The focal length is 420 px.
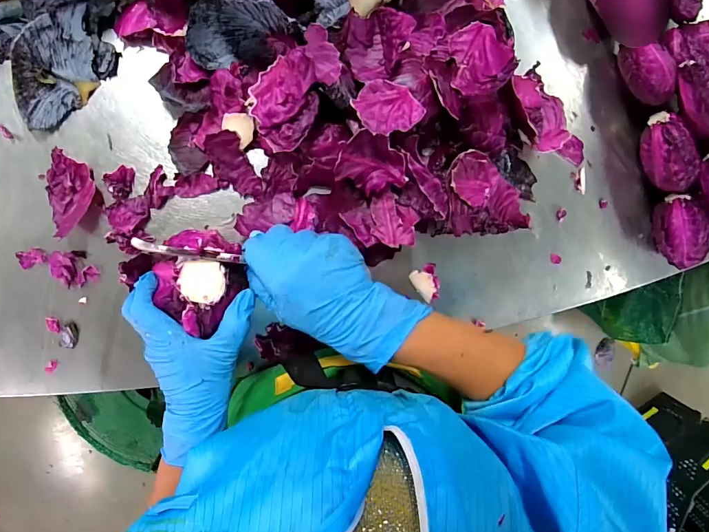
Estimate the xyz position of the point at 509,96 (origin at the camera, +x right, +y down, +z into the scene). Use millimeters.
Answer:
(171, -172, 398)

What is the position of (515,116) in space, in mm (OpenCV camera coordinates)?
(176, -150, 401)

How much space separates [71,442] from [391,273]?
1422mm

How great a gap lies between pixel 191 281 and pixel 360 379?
0.564 ft

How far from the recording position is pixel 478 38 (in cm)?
38.8

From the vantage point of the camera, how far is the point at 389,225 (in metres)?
0.42

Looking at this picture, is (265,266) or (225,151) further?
(225,151)

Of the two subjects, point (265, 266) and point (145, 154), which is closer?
point (265, 266)

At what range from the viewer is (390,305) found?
0.33 metres

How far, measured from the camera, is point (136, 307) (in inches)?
12.58

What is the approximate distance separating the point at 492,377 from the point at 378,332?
0.11 meters

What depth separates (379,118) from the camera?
0.38 metres

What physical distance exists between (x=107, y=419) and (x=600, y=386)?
4.639 feet

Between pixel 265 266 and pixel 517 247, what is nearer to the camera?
pixel 265 266

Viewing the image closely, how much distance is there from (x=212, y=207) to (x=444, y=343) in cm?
26.2

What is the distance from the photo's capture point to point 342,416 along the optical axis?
0.27m

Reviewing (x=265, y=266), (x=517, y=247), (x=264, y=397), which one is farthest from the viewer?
(x=517, y=247)

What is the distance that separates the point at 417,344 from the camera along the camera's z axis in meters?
0.32

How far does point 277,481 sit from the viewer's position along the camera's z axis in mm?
202

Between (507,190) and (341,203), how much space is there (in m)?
0.18

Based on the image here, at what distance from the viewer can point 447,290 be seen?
18.32 inches

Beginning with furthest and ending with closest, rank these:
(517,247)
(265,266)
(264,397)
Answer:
1. (517,247)
2. (264,397)
3. (265,266)

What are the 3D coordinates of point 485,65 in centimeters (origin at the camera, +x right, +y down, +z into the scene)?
(14.5, -19.9, 38.5)
